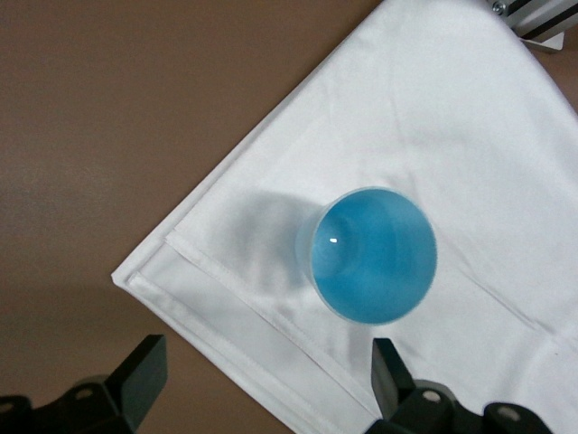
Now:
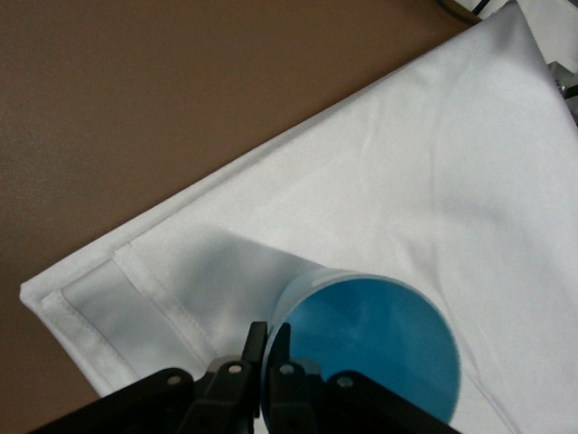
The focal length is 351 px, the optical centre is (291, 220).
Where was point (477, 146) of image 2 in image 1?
[430, 82]
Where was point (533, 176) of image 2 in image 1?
[488, 95]
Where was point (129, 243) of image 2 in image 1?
[173, 229]
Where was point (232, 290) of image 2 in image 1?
[256, 246]
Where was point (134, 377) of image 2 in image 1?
[202, 321]
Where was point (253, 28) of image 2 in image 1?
[220, 40]
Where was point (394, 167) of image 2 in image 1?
[361, 120]
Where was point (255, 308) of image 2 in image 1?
[276, 256]
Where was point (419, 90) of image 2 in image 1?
[367, 50]
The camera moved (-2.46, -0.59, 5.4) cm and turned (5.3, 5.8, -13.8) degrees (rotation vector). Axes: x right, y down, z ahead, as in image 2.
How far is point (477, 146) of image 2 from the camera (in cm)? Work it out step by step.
Match in image 1: (430, 82)
Lens distortion: small
Without the rotation = (430, 82) rotated by (-5.3, -5.8, 13.8) degrees = (411, 153)
Shift in x = 411 - 477 = -66 px
Pixels from centre = 411 - 291 = 120 px
Depth = (focal length × move right - pixels from centre × move ahead) / shift = (351 × (-2.46) - 120 × 5.4) / (-66) = (-863.46 - 648) / (-66) = -1511.46 / (-66) = 22.9 cm
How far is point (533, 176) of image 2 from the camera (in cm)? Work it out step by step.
Match in image 1: (488, 95)
Lens distortion: small
Without the rotation = (488, 95) rotated by (-5.3, -5.8, 13.8) degrees = (459, 178)
Shift in x = 459 - 533 = -74 px
Pixels from centre = 459 - 291 = 168 px
Depth = (focal length × move right - pixels from centre × move ahead) / shift = (351 × (-2.46) - 168 × 5.4) / (-74) = (-863.46 - 907.2) / (-74) = -1770.66 / (-74) = 23.9 cm
